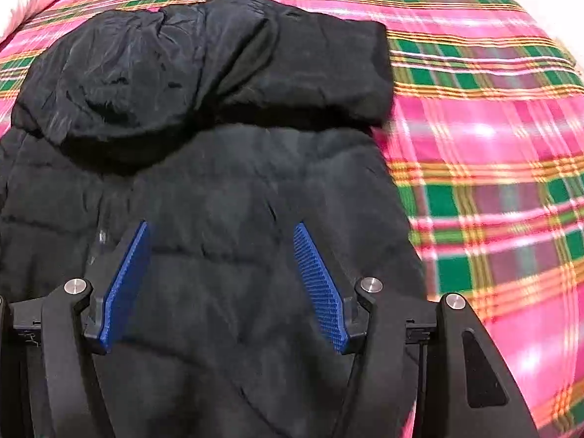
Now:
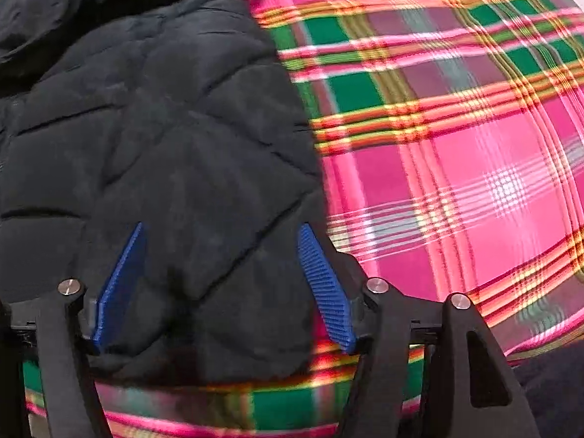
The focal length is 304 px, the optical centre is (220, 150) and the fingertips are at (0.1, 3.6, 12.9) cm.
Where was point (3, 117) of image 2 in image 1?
[96, 209]
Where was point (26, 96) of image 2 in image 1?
[129, 195]
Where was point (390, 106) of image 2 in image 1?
[475, 290]
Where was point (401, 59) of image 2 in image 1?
[492, 243]
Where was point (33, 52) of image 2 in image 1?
[140, 141]
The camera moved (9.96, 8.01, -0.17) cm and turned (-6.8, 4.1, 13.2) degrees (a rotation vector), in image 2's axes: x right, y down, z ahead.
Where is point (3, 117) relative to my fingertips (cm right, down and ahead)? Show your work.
Match in image 1: (96, 209)
Lens distortion: too large to triangulate
Depth by eye ≈ 24.6 cm
Right of the camera ≈ -21.7 cm
Down from the camera ≈ -3.3 cm
Offset = (right, down, depth) - fingertips = (-21.7, -3.3, 24.6) - (0.1, 3.6, 12.9) = (-21.8, -6.9, 11.7) cm
Between the fingers? no
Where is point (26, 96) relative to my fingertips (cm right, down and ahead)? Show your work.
Match in image 1: (129, 195)
Lens distortion: too large to triangulate
Depth by eye ≈ 25.2 cm
Right of the camera ≈ -19.1 cm
Down from the camera ≈ -5.3 cm
Offset = (right, down, depth) - fingertips = (-19.1, -5.3, 25.2) - (0.1, 3.6, 12.9) = (-19.2, -8.9, 12.3) cm
Between the fingers? no
